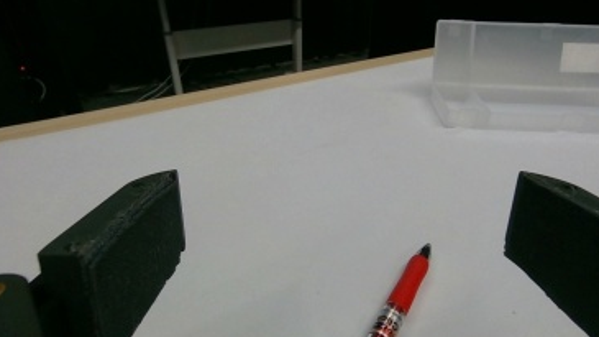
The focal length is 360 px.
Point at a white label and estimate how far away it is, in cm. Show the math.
Pixel: (583, 56)
Edges: (585, 43), (585, 73)
Apparent size = 73 - 43 = 30 px
True size ≈ 3.3 cm
Distance = focal length × true size / apparent size = 360 × 3.3 / 30 = 39.6 cm
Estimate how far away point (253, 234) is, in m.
0.242
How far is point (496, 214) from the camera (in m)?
0.259
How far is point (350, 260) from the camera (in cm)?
22.3
